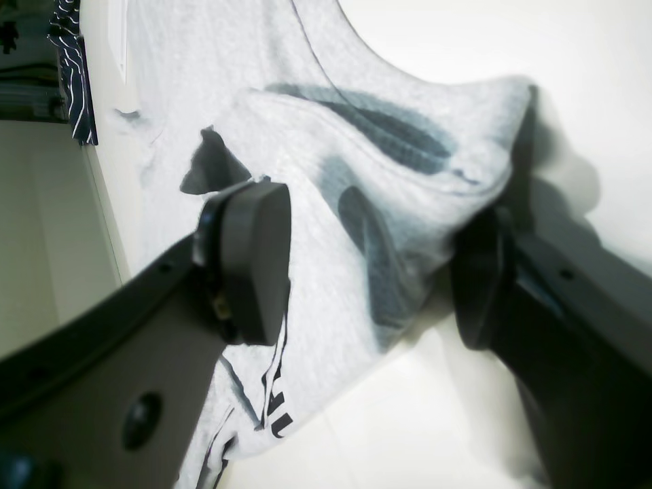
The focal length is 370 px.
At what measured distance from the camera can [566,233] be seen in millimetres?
98

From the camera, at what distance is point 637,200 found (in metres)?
0.085

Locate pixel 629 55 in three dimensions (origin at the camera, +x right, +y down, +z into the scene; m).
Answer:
(0.073, -0.046, 0.081)

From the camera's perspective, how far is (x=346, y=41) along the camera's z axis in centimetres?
15.0

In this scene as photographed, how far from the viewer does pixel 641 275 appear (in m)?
0.085

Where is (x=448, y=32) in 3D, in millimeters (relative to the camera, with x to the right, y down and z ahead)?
(40, -69, 118)

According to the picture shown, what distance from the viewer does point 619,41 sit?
83mm

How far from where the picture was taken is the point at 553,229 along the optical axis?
100 millimetres

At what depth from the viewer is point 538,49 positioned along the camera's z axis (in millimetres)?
98

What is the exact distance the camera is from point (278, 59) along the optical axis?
0.181m

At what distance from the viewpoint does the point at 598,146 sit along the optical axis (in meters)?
0.090

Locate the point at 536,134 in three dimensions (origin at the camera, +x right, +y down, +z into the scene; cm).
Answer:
(6.0, -3.1, 9.9)
